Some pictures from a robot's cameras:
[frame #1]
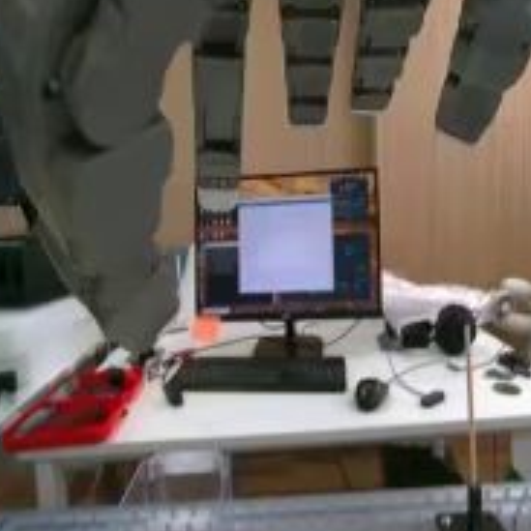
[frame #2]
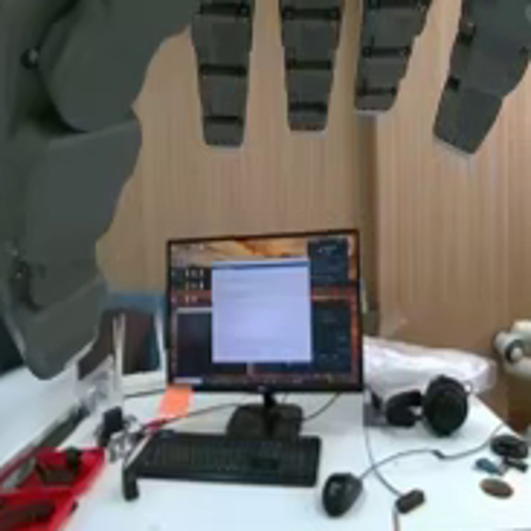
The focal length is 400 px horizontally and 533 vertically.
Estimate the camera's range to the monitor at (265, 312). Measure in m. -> 1.062 m.
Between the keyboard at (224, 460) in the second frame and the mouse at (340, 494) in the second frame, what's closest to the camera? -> The mouse.
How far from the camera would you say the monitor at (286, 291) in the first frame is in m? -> 1.125 m.
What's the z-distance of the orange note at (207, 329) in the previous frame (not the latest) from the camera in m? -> 1.132 m.
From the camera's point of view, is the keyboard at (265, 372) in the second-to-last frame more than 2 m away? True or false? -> False.
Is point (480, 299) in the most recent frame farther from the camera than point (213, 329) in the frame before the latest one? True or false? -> True.
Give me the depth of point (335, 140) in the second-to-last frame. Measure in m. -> 2.697 m.
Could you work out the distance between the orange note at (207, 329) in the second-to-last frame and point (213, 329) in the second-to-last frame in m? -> 0.016 m.
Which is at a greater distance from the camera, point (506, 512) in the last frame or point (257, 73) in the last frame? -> Point (257, 73) in the last frame.
